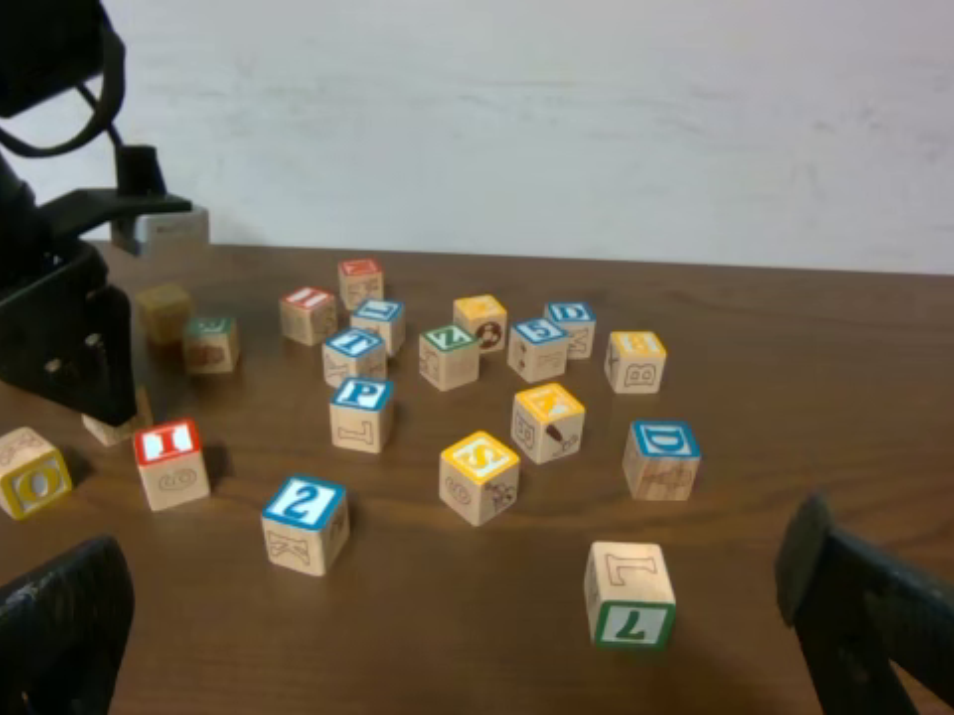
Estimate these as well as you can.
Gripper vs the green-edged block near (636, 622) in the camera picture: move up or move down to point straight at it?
Down.

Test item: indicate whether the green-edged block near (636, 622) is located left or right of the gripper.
Right.

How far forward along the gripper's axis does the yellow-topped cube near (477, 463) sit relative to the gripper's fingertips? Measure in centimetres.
Approximately 19.1 centimetres.

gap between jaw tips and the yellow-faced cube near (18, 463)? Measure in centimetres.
Approximately 29.9 centimetres.

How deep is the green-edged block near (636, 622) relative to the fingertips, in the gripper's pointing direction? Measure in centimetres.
Approximately 11.7 centimetres.

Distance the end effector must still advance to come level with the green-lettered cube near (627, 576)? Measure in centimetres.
Approximately 12.5 centimetres.

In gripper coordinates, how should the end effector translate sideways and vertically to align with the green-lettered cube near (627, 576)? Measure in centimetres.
Right by 7.1 centimetres and down by 11.6 centimetres.

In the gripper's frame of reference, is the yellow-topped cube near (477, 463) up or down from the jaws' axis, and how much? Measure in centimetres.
Down by 10.7 centimetres.

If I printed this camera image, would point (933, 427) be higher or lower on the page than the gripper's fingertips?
Higher.

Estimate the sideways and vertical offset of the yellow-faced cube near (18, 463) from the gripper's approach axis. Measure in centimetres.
Left by 20.9 centimetres and down by 10.6 centimetres.

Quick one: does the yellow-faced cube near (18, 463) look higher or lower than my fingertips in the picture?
Higher.

